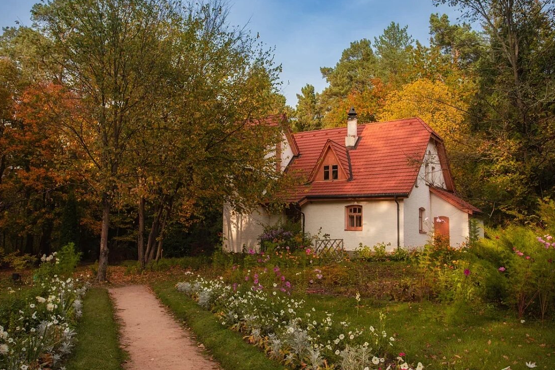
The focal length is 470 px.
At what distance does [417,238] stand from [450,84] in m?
18.8

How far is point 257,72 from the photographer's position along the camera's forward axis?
1985cm

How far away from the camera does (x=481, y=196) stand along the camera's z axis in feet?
76.2

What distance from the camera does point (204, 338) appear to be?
7957 mm

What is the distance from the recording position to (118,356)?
6837 mm

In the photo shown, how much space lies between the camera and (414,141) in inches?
941

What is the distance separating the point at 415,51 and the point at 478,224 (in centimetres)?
2288

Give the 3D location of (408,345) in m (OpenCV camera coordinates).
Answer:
(1.96, 2.38, 7.00)

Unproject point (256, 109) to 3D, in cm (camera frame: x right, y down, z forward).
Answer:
(-86, -308, 1905)

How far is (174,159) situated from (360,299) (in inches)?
374

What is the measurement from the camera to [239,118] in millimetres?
18958

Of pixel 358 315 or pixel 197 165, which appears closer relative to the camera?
pixel 358 315

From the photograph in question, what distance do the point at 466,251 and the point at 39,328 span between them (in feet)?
27.3

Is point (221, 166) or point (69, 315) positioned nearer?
point (69, 315)

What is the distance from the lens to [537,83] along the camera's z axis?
18076mm

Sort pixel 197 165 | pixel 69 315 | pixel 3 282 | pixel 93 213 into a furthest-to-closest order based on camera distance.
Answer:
pixel 93 213 > pixel 197 165 > pixel 3 282 > pixel 69 315

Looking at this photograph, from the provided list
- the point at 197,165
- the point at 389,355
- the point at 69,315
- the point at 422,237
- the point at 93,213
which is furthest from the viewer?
the point at 93,213

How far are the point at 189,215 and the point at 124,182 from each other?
36.9ft

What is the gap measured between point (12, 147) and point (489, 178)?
22.6 m

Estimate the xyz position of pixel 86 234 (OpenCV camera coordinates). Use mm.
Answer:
(-11903, 3103, 28950)

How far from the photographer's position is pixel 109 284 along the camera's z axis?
15.5 meters

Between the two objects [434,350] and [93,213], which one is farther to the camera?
[93,213]

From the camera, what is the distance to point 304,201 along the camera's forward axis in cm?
2366
